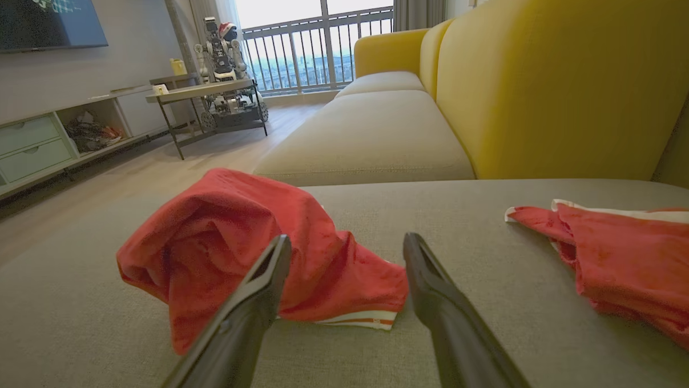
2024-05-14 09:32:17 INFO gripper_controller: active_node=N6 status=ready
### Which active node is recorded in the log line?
The active node recorded in the log line is N6.

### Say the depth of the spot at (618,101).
43.4 cm

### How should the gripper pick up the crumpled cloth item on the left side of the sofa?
The gripper should close gently on a raised fold of the fabric and lift it slowly, without pinching the sofa cushion beneath.

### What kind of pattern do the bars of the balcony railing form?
The bars form a regular pattern of evenly spaced vertical lines.

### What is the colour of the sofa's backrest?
The backrest of the sofa is yellow.

